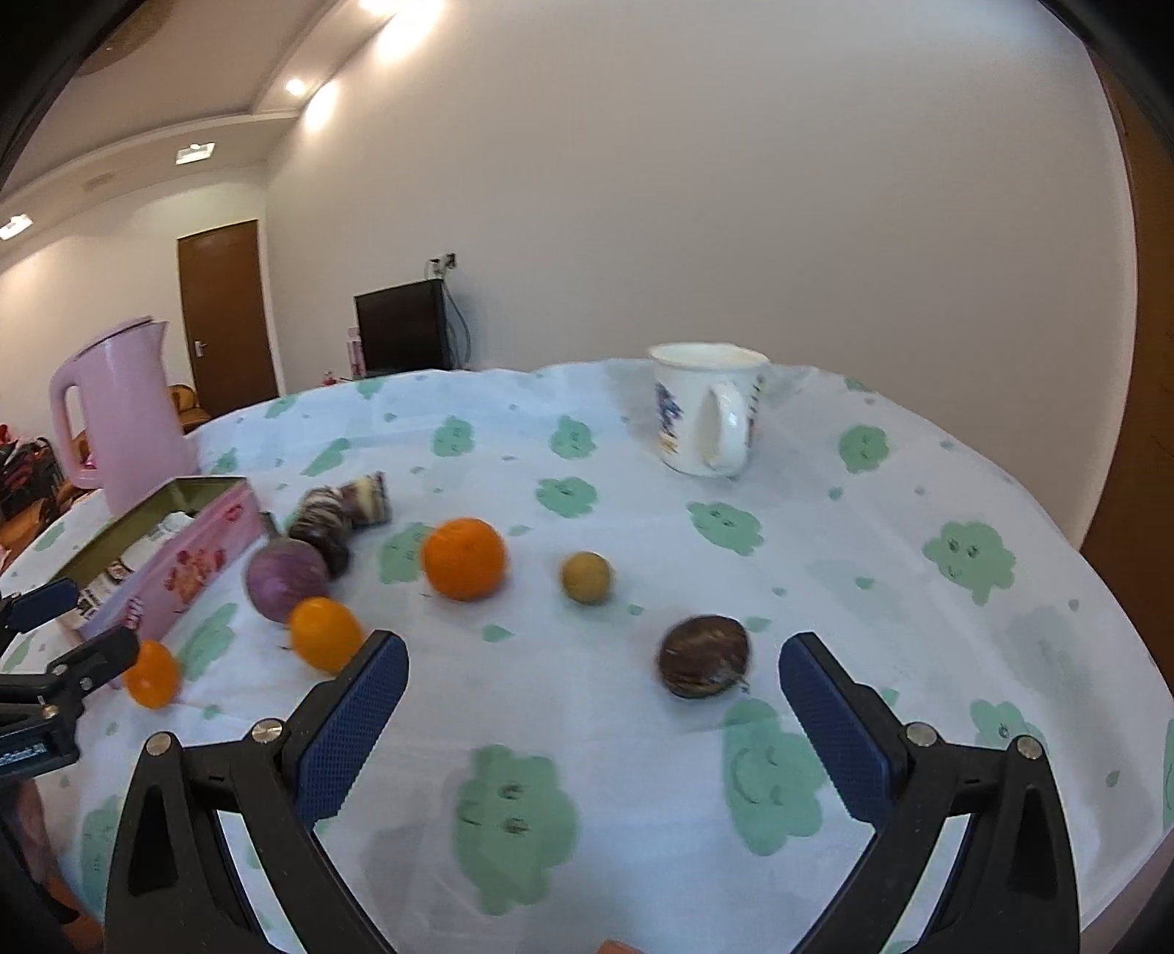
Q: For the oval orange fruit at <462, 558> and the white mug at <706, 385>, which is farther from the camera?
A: the white mug
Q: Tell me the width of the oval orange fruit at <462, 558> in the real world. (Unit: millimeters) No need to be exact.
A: 45 millimeters
